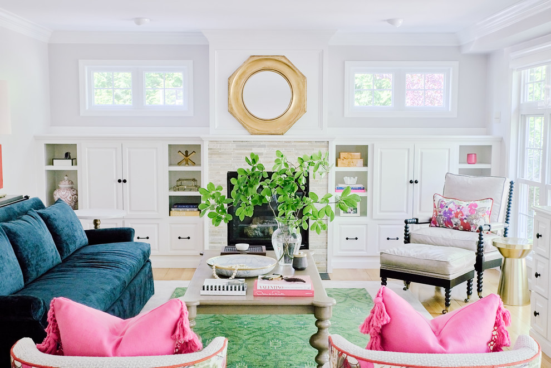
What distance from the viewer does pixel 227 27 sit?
5.20 metres

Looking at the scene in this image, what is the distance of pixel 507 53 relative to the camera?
5219 millimetres

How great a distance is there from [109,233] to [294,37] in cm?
260

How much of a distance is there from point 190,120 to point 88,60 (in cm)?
126

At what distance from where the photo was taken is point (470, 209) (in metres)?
4.73

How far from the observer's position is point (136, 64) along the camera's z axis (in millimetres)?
5785

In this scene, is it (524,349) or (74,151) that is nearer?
(524,349)

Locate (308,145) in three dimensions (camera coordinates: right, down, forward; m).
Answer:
(0.32, -0.38, 5.32)

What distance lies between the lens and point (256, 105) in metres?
5.41

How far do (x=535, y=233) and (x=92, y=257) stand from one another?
9.88ft

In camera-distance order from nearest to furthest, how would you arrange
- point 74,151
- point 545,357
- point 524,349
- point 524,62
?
point 524,349 < point 545,357 < point 524,62 < point 74,151

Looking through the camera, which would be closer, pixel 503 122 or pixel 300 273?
pixel 300 273

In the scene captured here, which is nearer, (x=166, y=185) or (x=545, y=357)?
(x=545, y=357)

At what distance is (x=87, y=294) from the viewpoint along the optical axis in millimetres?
3068

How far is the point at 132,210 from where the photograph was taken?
5.53 meters

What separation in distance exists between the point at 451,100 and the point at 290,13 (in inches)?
87.7

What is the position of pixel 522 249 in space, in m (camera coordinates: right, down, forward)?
(1.90, 0.50, 4.13)

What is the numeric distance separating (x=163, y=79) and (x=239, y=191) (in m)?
3.21

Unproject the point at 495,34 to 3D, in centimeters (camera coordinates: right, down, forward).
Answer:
(199, -135, 488)

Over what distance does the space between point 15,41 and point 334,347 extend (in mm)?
4669

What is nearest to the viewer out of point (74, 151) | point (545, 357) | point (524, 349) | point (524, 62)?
point (524, 349)

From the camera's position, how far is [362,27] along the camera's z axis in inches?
208

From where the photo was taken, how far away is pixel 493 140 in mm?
5422
